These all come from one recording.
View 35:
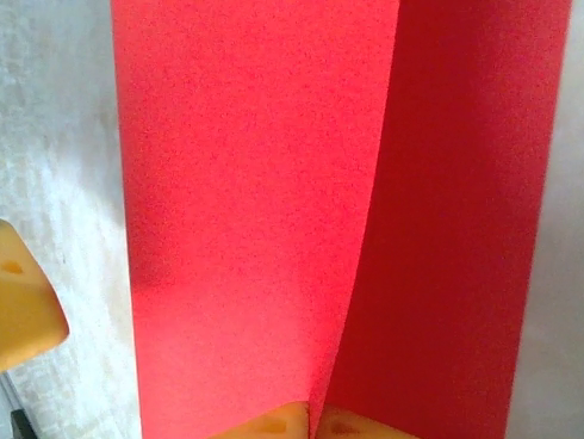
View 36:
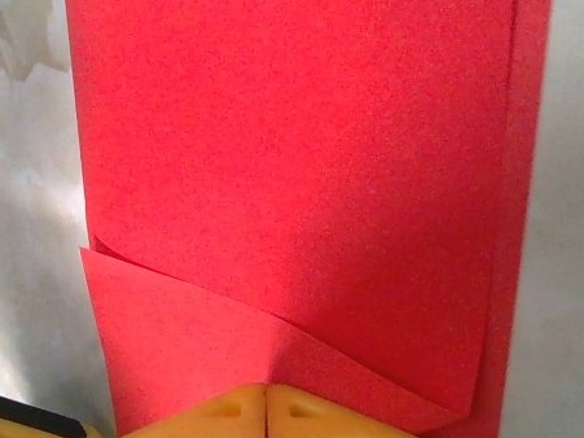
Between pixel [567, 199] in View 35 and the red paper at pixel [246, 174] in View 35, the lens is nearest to pixel [567, 199] in View 35.
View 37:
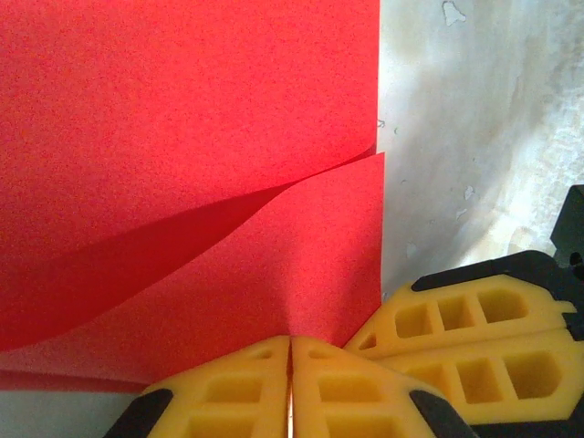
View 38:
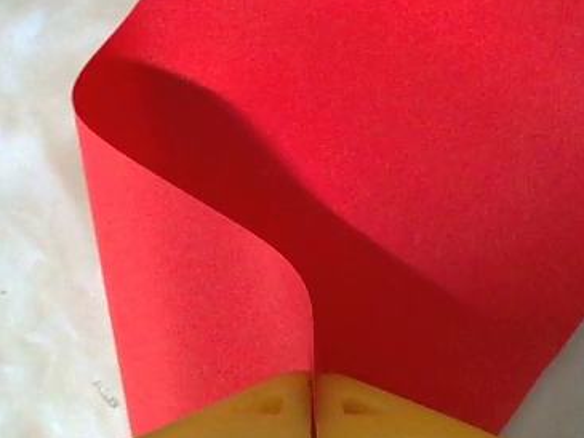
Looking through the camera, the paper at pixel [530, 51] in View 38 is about 9 cm away.
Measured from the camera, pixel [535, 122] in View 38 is 9 cm away.
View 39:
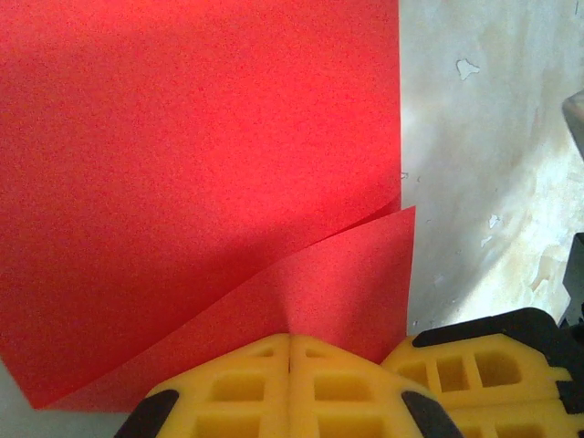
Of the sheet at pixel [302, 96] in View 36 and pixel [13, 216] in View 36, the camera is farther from pixel [13, 216] in View 36.
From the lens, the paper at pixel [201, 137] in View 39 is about 7 cm away.
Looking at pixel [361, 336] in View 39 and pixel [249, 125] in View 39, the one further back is pixel [361, 336] in View 39.
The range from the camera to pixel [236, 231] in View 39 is 8 cm.
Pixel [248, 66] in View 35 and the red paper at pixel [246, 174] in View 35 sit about 3 cm from each other.
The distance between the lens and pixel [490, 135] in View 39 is 15 cm.
